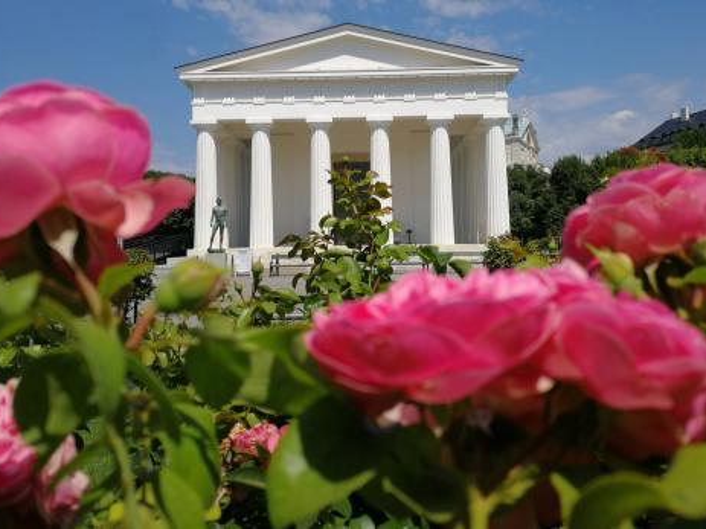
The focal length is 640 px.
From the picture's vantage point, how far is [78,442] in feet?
4.53

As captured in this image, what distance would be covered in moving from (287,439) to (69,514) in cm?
18

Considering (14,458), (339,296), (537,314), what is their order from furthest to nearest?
(339,296)
(14,458)
(537,314)

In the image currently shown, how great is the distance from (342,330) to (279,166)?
19.4 meters

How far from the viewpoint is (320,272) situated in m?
1.45

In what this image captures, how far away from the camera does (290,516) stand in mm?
278

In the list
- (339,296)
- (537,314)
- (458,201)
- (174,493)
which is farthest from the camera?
(458,201)

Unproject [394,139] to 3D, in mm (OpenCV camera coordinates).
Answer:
(1226, -3727, 19179)

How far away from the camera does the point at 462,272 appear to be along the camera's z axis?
34.2 inches

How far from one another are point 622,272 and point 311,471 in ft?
0.63

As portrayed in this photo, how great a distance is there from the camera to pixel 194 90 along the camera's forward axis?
664 inches

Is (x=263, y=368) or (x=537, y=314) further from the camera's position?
(x=263, y=368)

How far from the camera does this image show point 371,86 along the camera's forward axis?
17.0m

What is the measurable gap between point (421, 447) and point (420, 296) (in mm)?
68

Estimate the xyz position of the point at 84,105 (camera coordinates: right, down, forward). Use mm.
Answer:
(-122, -72, 292)

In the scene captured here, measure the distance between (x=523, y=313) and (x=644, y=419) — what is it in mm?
84

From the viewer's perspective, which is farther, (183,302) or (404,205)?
(404,205)

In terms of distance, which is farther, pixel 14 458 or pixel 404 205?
pixel 404 205

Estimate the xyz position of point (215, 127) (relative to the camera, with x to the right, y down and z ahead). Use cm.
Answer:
(-364, -364, 1704)

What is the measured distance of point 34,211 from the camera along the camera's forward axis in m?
0.28

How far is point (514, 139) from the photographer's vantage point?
47.4m

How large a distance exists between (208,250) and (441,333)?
15.1 meters

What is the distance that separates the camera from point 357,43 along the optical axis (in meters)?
17.5
